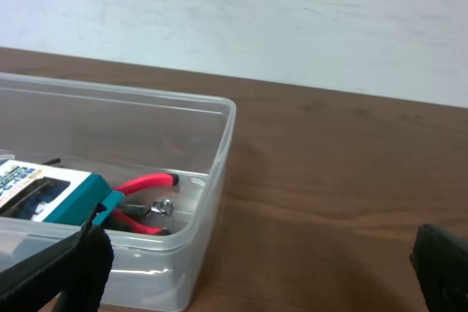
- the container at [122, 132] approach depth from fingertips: 0.245 m
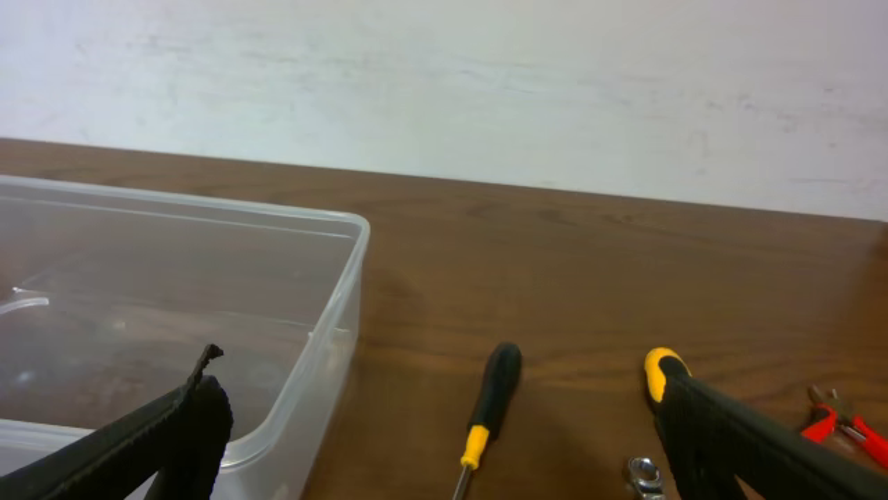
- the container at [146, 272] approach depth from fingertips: 0.240 m
